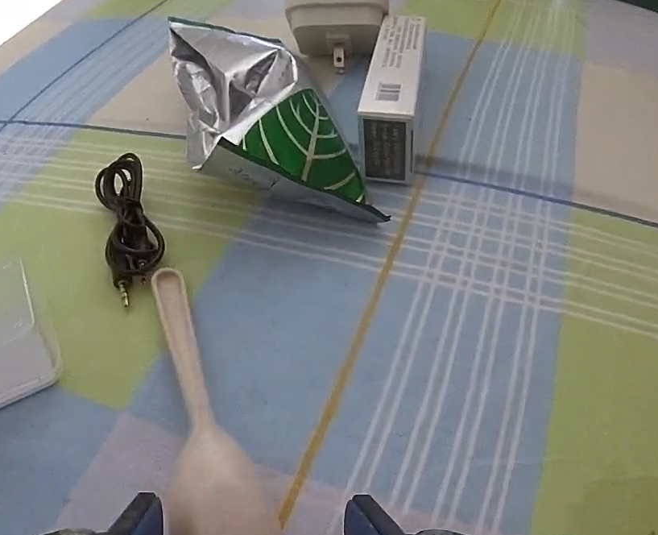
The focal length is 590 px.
From the camera, point (104,233) is more distant than point (649,427) by 8.9 cm.
Along the camera's viewing axis, point (470,434) is 19.5 cm out.
Of point (19,10) and point (389,177), the one sitting further away is point (19,10).
Measured from the camera, the closer of point (108,484) and point (98,276) is point (108,484).
The 3D distance between point (98,276) and point (389,177) comes to 14.4 cm.
